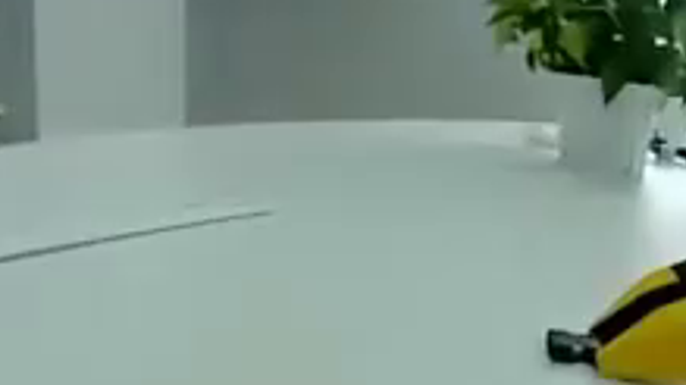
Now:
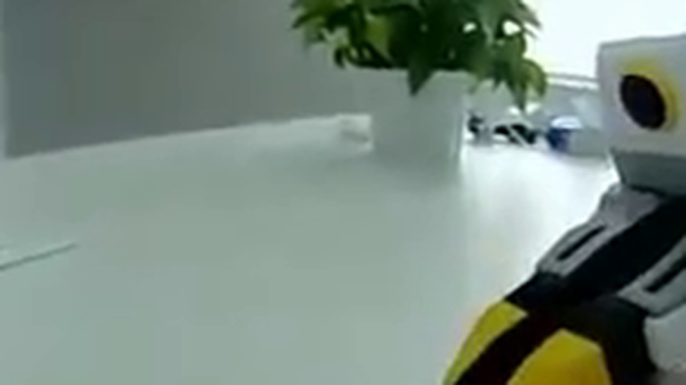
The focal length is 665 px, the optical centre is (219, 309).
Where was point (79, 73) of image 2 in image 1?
[260, 54]
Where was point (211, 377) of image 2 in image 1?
[394, 358]
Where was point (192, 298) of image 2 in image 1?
[376, 279]
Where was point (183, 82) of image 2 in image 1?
[363, 73]
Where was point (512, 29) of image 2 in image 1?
out of view
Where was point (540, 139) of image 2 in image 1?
out of view
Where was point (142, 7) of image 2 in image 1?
out of view
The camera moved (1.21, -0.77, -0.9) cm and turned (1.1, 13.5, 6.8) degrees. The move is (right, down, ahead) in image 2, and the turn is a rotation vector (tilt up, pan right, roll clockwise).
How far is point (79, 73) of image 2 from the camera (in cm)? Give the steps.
In image 1: (260, 54)
Lens distortion: too large to triangulate
Estimated depth ~ 321.5 cm
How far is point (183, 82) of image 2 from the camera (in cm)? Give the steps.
In image 1: (363, 73)
Lens distortion: too large to triangulate
Estimated depth ~ 283.4 cm
